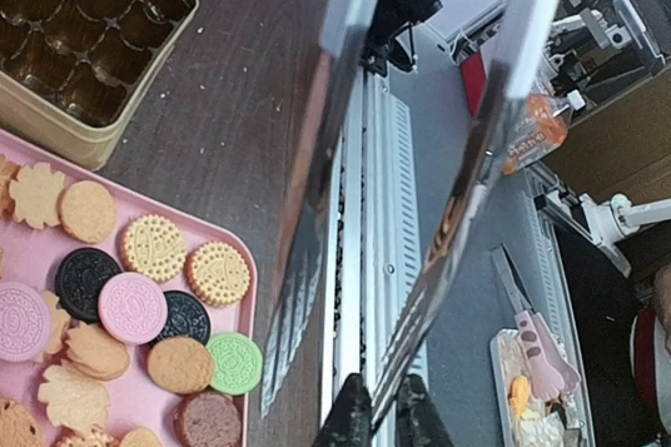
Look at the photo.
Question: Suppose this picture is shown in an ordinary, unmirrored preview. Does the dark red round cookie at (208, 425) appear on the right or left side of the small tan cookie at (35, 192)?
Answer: right

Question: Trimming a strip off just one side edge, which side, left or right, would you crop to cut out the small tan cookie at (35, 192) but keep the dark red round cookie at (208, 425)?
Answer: left

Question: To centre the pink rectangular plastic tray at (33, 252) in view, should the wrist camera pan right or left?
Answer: left

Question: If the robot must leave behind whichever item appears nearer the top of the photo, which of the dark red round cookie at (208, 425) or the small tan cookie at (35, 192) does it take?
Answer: the dark red round cookie

